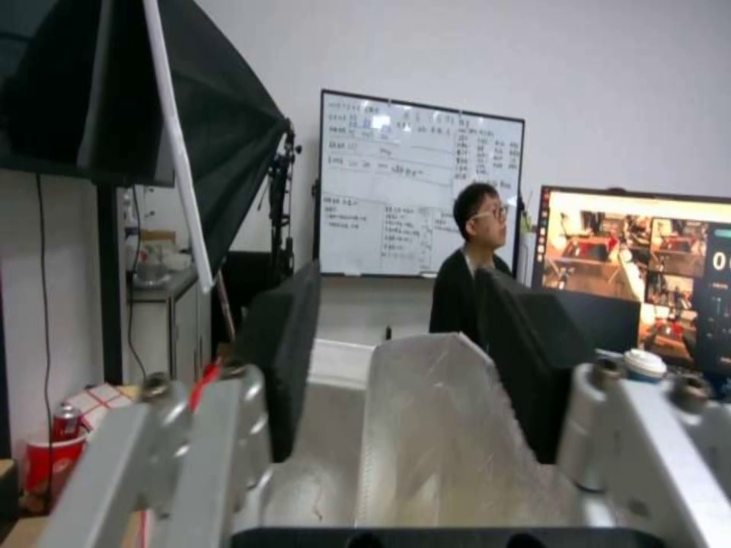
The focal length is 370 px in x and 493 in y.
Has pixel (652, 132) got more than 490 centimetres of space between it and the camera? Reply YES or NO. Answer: NO
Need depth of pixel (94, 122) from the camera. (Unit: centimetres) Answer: 79.3 centimetres
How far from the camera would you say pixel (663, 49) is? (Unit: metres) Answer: 2.745 metres
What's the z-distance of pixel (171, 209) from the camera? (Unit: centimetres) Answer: 230.6 centimetres
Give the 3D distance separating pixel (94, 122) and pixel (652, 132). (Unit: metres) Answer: 3.464 metres
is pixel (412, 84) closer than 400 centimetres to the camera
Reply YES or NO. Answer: YES
